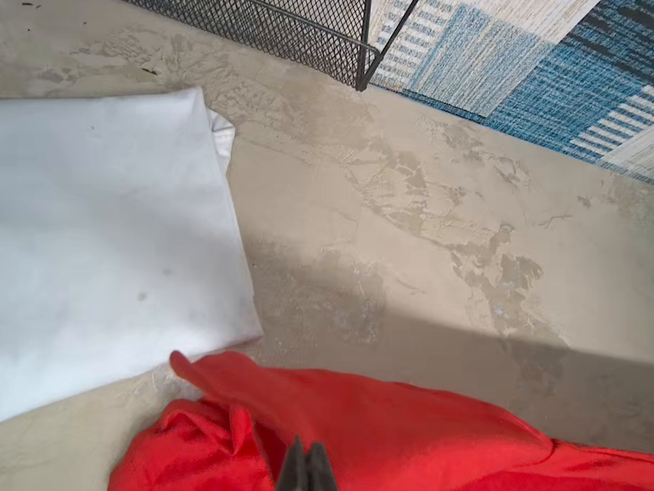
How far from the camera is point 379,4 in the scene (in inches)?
15.87

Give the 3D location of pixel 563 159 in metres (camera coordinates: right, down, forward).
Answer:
(0.334, -0.114, 0.537)

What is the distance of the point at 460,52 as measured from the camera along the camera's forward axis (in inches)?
17.57

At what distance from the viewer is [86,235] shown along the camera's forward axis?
0.25 meters

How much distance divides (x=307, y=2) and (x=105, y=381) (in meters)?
0.35

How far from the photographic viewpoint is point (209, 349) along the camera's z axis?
0.26 metres

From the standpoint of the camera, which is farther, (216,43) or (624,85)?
(624,85)

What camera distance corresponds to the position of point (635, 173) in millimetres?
605

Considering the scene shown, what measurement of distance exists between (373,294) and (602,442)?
11.14 inches

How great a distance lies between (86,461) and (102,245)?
14.0 centimetres

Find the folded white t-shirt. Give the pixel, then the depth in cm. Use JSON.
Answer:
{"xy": [57, 254], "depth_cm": 24.2}

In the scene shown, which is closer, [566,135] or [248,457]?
[248,457]

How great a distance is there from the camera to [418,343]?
350mm

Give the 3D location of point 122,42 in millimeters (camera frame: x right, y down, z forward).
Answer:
(-209, -192, 355)

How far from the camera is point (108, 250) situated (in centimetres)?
25.6

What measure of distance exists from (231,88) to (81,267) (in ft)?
0.76

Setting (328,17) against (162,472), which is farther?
(328,17)

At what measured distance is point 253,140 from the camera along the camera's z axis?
367 mm
